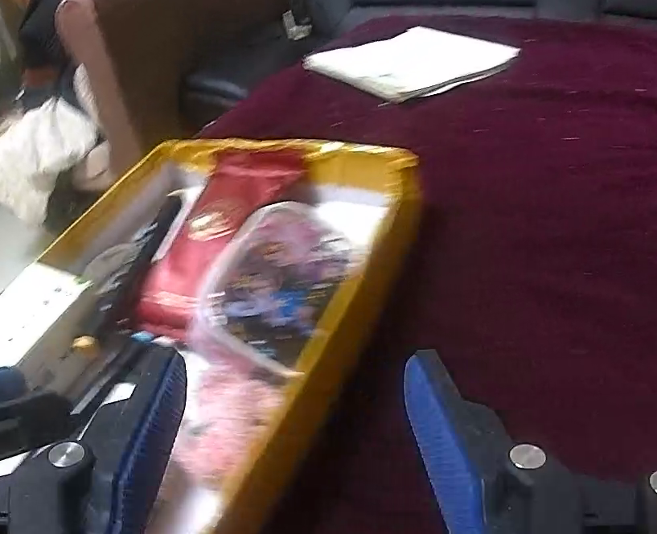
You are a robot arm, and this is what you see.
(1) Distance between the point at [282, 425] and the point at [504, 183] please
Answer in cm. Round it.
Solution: 24 centimetres
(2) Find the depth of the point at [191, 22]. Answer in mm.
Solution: 1316 millimetres
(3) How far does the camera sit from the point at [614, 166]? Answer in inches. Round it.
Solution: 13 inches
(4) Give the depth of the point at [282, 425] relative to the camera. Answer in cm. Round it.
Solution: 18 centimetres
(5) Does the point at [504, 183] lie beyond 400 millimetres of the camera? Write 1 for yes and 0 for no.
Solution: 0
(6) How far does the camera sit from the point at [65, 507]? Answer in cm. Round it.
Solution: 6 centimetres
